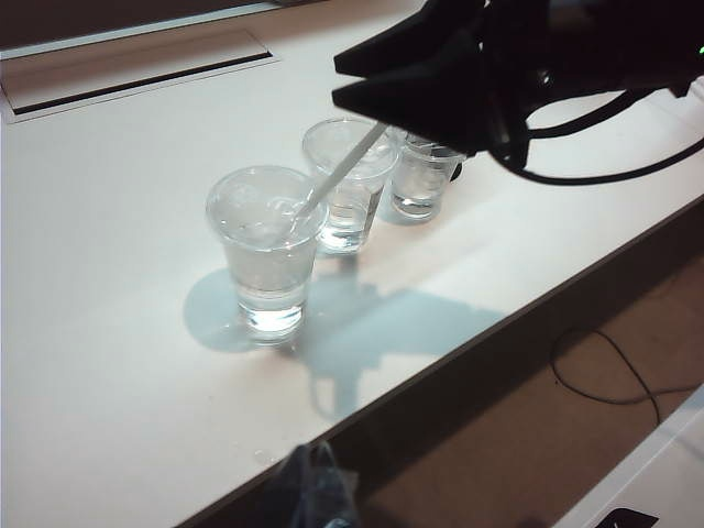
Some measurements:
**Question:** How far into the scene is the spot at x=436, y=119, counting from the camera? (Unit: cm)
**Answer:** around 28.3cm

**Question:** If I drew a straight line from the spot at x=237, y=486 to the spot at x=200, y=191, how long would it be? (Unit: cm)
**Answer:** around 34.9cm

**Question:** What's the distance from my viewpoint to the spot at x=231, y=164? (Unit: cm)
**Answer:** around 64.3cm

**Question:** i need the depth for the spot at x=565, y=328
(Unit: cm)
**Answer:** around 138.8cm

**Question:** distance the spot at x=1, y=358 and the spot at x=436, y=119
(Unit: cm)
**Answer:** around 43.1cm

